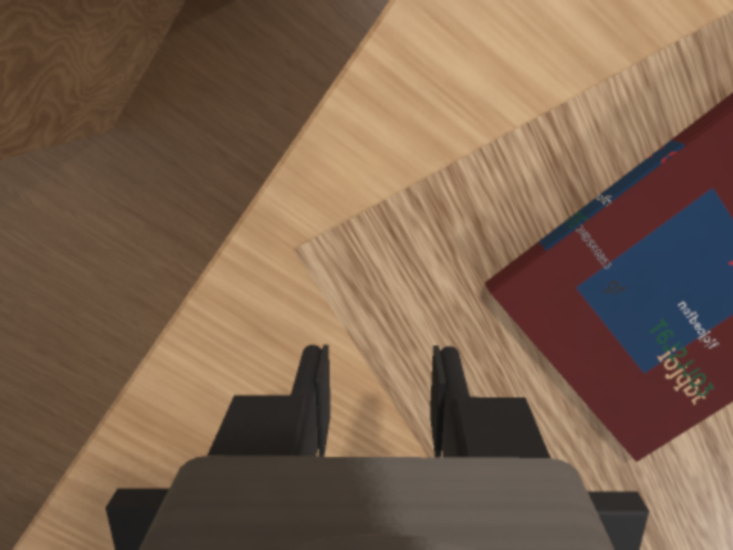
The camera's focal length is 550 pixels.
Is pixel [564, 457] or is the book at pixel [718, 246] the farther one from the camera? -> pixel [564, 457]
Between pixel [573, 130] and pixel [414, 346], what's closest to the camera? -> pixel [573, 130]
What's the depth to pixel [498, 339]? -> 25.5 centimeters
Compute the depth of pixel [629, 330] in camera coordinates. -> 24.0 centimeters
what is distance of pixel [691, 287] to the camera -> 23.2 centimeters
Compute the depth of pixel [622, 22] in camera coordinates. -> 20.5 centimeters
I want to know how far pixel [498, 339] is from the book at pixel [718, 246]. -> 10.1 centimeters
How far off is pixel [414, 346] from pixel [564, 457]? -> 10.3 centimeters
